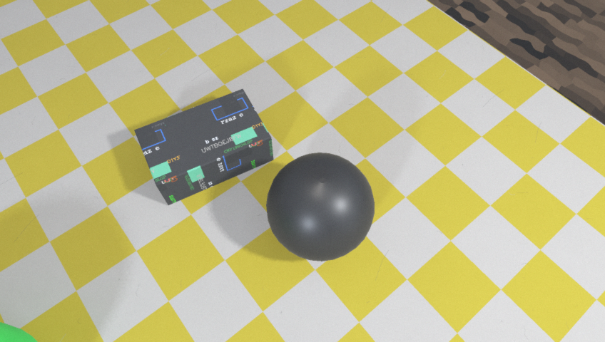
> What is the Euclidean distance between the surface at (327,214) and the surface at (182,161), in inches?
4.3
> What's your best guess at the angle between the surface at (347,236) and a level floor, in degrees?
64
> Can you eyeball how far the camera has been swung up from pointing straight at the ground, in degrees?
30
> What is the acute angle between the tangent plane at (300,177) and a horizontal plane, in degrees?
23
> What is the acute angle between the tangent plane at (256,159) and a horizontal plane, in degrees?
90
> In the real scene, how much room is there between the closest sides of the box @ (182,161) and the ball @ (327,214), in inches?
1.2
